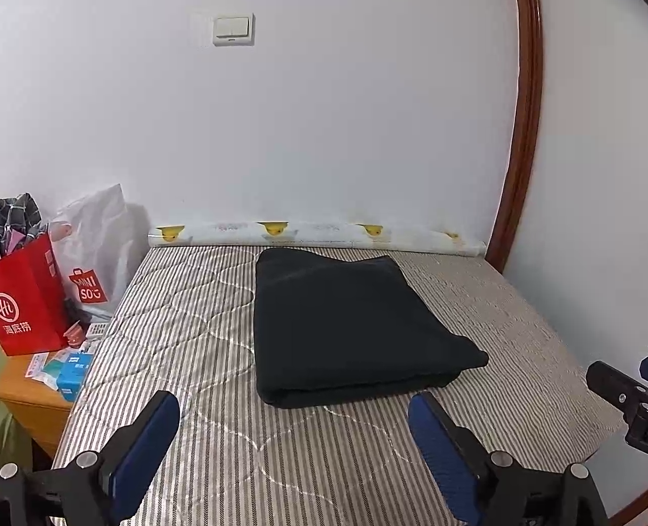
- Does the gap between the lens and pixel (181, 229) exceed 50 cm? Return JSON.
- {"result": true}
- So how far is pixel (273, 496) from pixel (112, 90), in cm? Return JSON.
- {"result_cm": 83.1}
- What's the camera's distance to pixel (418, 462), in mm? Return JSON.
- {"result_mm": 287}
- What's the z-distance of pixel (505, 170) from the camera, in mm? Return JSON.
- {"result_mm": 823}
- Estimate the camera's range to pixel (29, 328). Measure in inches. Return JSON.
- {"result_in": 18.8}
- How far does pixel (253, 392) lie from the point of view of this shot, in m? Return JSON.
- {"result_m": 0.358}
